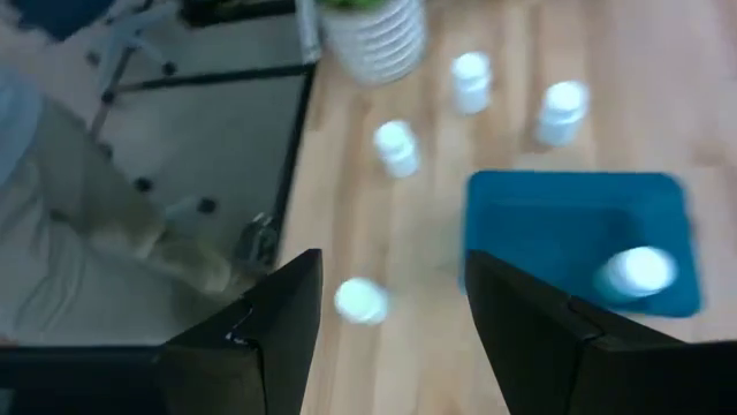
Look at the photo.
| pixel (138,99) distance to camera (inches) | 77 |
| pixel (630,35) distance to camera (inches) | 18 |
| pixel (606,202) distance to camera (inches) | 15 |
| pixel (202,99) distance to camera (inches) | 72 |
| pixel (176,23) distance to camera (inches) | 82 |
